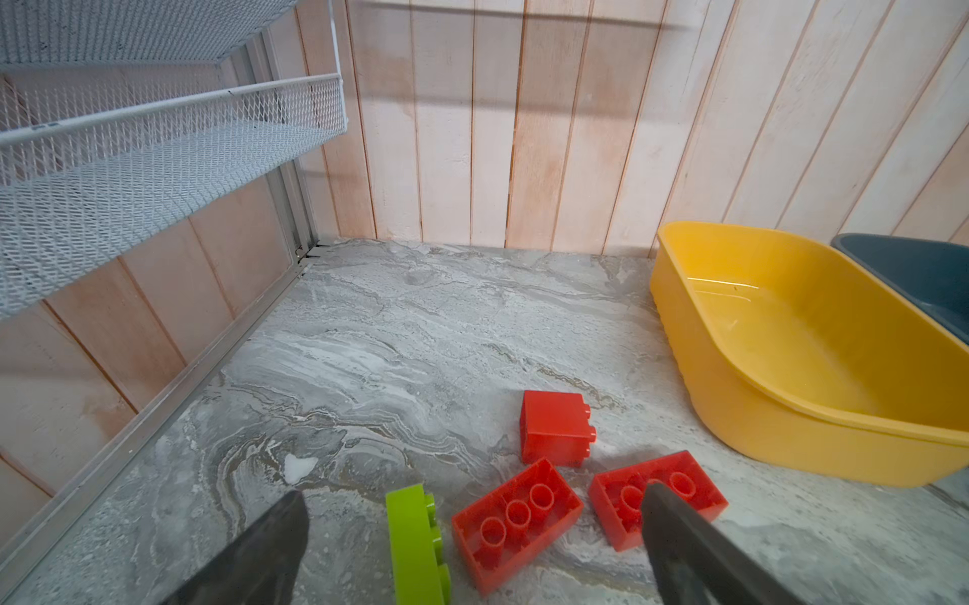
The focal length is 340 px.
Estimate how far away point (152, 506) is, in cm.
19.3
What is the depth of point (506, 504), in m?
0.190
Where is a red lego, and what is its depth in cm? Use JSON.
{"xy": [509, 526], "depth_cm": 17.3}
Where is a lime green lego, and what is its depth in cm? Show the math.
Location: (422, 578)
Endpoints: (391, 549), (442, 543)
Size in the image = √((442 − 391)² + (549 − 543)²) = 51 px
True size ≈ 2.3 cm
Distance from the camera = focal length × true size / size in the image = 340 × 2.3 / 51 = 15.3 cm
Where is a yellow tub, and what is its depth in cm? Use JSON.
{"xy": [825, 376], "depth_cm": 28.2}
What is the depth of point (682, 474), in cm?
19.5
